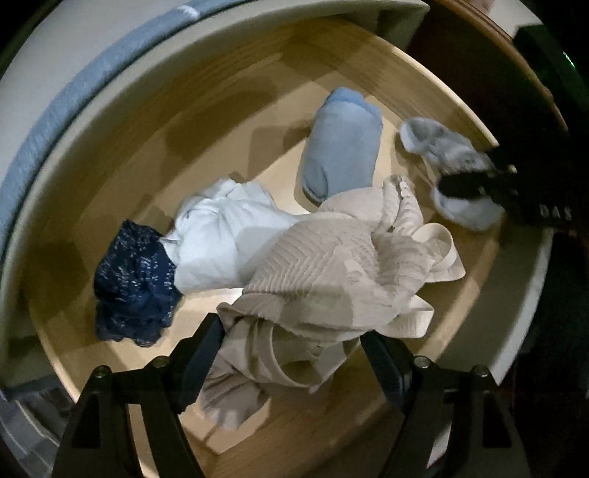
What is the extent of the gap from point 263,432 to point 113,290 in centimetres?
17.0

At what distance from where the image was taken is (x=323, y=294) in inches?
3.33

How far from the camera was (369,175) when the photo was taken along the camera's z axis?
158mm

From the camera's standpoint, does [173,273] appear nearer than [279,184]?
Yes

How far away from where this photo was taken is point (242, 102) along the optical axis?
0.190 meters

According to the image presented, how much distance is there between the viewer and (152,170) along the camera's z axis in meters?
0.177

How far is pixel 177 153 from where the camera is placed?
180mm

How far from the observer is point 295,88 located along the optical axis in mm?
196

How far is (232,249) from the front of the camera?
132 mm

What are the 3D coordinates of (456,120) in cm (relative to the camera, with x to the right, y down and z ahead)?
(16.1, -13.0, 14.6)

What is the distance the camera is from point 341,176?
15.1 centimetres

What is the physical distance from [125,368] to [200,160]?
0.209 m

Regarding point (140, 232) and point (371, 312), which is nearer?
point (371, 312)

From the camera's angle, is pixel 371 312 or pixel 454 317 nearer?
pixel 371 312

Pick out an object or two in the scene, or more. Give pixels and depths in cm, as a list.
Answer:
- crumpled beige ribbed garment (331, 265): 8.8 cm

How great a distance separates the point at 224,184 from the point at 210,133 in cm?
8.0

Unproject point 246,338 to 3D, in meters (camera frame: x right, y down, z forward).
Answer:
(-0.020, 0.039, 0.097)

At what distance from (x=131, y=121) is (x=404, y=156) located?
0.860 feet
